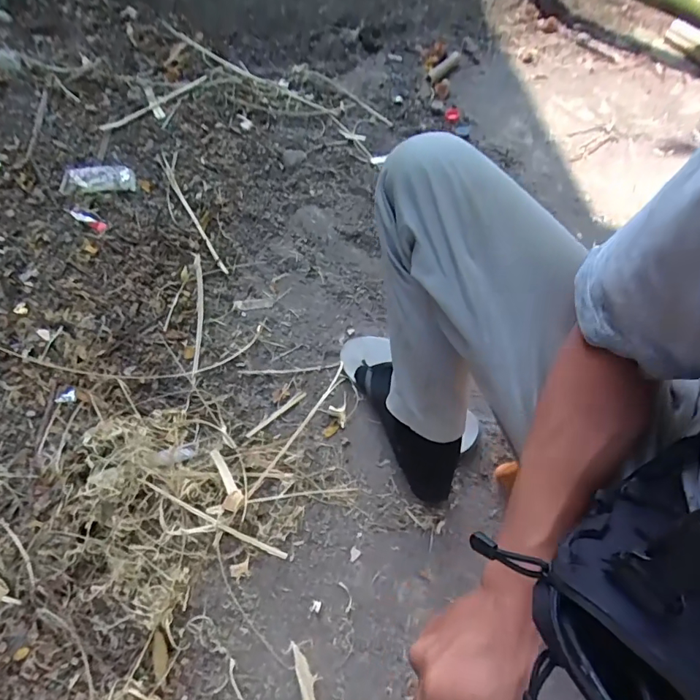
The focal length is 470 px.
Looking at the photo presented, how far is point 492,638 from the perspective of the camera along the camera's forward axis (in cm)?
34.0

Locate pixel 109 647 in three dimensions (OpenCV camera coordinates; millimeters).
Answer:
(-302, 374, 588)

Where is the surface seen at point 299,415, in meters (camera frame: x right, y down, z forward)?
(-0.081, 0.106, 0.761)

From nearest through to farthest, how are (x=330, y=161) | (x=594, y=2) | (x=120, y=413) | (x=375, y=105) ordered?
1. (x=120, y=413)
2. (x=330, y=161)
3. (x=375, y=105)
4. (x=594, y=2)

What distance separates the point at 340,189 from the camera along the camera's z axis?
97.4 centimetres

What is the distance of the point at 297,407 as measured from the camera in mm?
768

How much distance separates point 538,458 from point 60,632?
1.983 feet

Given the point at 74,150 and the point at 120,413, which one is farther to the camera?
the point at 74,150

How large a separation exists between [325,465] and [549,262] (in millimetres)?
453

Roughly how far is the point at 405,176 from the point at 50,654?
0.689 metres

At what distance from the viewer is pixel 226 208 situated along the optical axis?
93.2cm

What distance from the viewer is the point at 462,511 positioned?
0.689 meters

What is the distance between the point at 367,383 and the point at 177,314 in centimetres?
36.1

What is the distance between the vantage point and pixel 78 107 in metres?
0.990

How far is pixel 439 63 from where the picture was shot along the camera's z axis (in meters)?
1.190

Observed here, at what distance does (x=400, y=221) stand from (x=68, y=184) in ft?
2.475

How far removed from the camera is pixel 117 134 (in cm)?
97.1

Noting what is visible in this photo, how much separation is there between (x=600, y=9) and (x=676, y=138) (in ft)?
2.076

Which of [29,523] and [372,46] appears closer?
[29,523]

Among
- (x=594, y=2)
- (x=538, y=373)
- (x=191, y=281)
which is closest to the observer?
(x=538, y=373)

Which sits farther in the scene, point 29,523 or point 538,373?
point 29,523

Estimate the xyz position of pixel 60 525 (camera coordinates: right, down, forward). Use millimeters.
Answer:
(-381, 231, 616)

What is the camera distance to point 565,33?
1.277 meters
